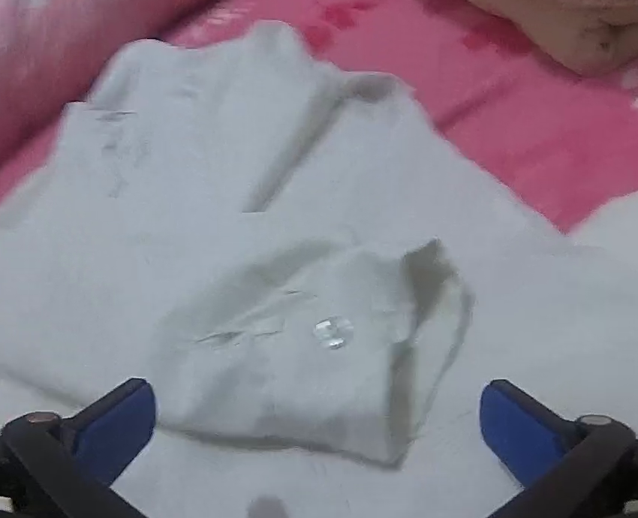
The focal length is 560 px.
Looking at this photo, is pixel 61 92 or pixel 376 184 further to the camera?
pixel 61 92

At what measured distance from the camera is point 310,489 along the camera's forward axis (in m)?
0.173

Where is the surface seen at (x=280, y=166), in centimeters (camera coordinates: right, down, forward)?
(-2.2, -5.3, 31.5)

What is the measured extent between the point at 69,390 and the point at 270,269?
123 mm

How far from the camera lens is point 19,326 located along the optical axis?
32.9 centimetres

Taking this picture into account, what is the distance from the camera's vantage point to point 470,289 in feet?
0.664

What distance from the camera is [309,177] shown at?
0.285 meters

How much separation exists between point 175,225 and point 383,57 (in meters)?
0.205

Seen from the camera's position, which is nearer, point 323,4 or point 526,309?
point 526,309

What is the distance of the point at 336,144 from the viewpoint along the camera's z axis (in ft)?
1.022

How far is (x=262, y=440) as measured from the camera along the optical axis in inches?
7.67

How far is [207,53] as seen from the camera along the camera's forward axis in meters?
0.516

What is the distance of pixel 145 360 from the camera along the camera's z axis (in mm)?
245

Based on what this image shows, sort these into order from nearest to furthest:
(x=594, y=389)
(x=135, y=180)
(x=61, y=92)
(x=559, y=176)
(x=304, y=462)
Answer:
(x=594, y=389) < (x=304, y=462) < (x=559, y=176) < (x=135, y=180) < (x=61, y=92)

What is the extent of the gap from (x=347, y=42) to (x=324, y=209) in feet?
0.800

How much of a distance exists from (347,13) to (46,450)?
0.501 m

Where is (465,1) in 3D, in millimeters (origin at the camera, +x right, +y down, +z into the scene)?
(121, -211, 416)

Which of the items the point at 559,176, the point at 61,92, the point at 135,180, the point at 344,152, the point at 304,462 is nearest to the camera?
the point at 304,462

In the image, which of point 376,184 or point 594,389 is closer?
point 594,389

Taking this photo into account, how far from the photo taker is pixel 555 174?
23.4cm

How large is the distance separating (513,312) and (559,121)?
12.4cm

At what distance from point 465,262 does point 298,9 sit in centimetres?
44.5

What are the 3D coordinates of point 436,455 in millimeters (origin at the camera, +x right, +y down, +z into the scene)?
(36, 61, 163)
